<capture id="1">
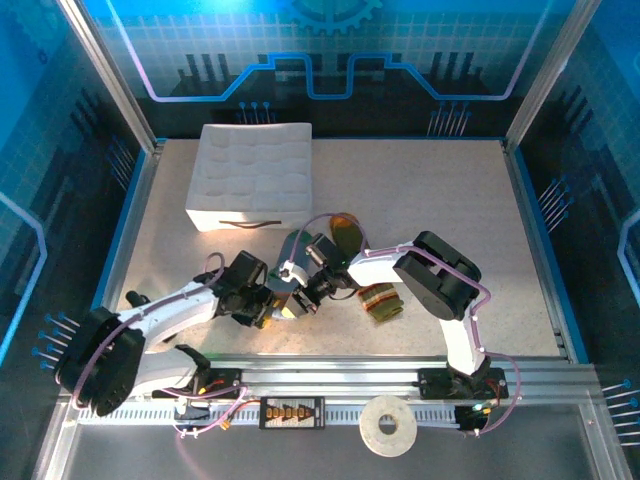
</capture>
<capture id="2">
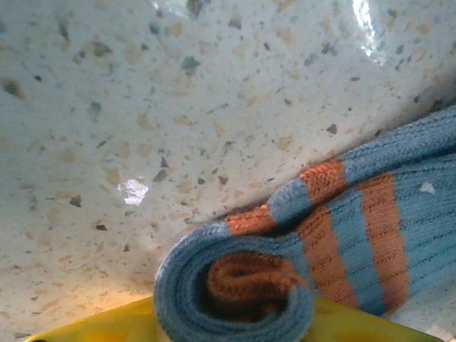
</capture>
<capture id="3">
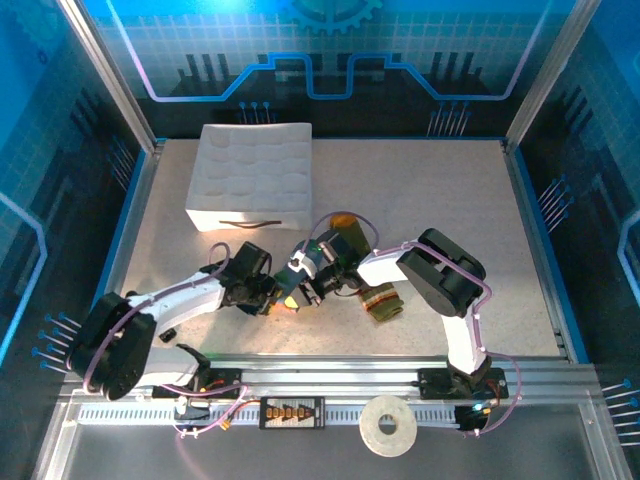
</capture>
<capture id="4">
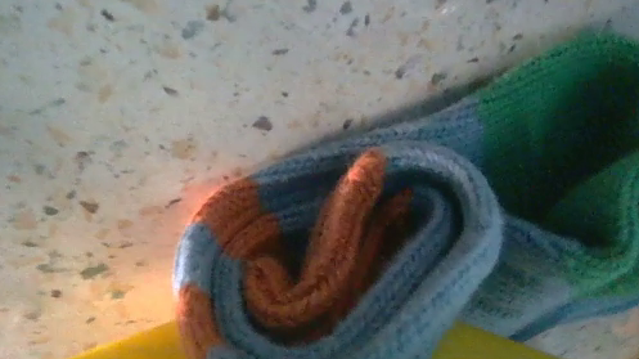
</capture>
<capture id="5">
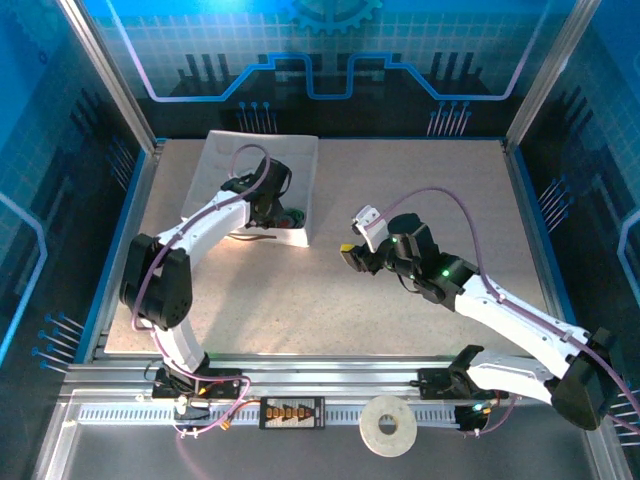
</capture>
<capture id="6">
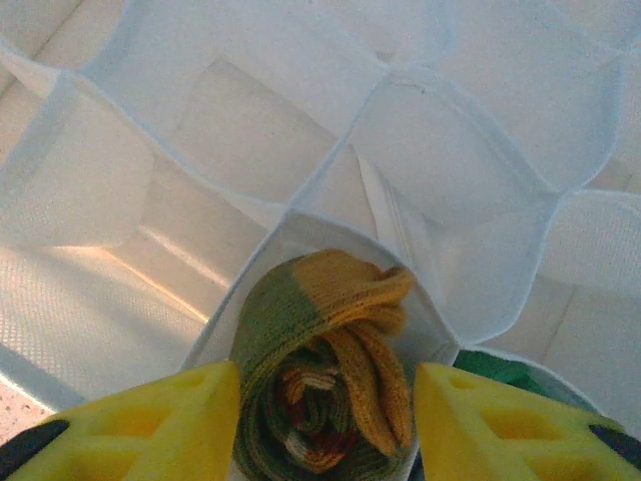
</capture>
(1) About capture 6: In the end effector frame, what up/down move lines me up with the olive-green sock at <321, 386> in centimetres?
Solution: In the end effector frame, the vertical misalignment between the approach axis and the olive-green sock at <321, 386> is 1.1 centimeters down.
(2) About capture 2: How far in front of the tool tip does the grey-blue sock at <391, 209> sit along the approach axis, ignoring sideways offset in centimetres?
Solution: Moving straight along its axis, the tool tip reaches the level of the grey-blue sock at <391, 209> after 0.6 centimeters.
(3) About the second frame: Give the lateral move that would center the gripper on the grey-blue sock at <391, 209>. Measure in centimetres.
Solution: The lateral offset of the grey-blue sock at <391, 209> from the gripper fingertips is 4.2 centimeters to the right.
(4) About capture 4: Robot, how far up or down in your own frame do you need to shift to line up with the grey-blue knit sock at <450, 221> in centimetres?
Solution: Relative to where the jaws point in the wrist view, the grey-blue knit sock at <450, 221> is 3.0 centimeters up.
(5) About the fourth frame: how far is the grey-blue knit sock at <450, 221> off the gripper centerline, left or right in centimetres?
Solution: The side offset from the fingertips to the grey-blue knit sock at <450, 221> works out to 1.9 centimeters to the right.
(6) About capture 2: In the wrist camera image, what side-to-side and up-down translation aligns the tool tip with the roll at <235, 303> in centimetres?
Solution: To point right at the roll at <235, 303>, I need to shift 0.1 centimeters to the right and 1.8 centimeters up.
